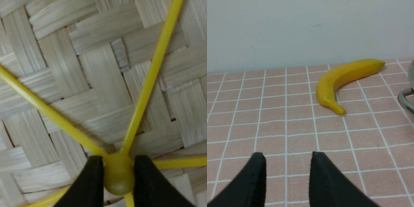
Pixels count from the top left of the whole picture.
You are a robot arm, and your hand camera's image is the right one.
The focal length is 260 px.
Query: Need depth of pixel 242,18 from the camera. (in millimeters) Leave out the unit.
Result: 502
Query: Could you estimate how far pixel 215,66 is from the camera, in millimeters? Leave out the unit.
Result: 561
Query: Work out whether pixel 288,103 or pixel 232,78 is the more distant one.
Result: pixel 232,78
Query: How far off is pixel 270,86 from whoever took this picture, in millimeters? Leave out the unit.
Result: 506
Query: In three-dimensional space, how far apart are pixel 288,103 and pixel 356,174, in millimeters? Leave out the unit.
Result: 182
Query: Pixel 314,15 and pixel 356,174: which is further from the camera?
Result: pixel 314,15
